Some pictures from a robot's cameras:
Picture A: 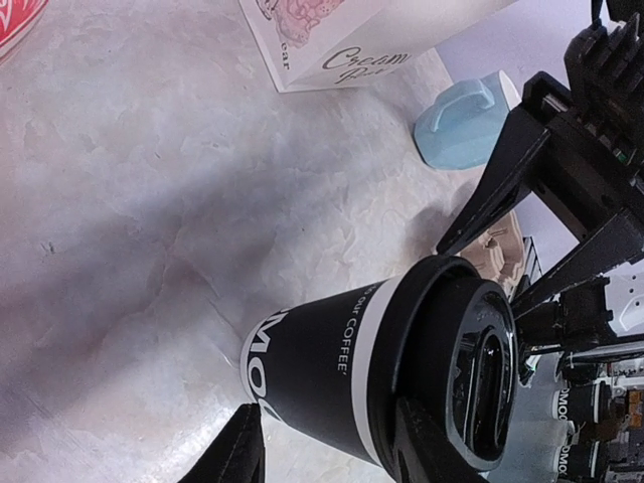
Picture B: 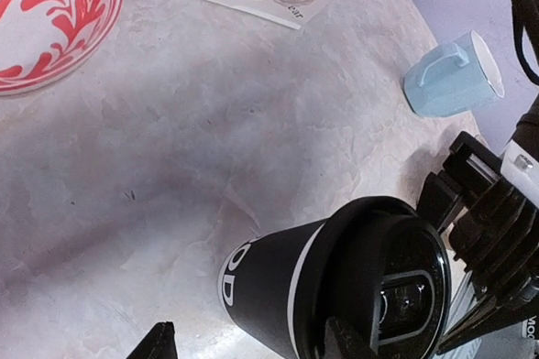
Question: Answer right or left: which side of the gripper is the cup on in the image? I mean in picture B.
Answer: Right.

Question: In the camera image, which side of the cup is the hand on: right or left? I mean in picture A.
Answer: Left.

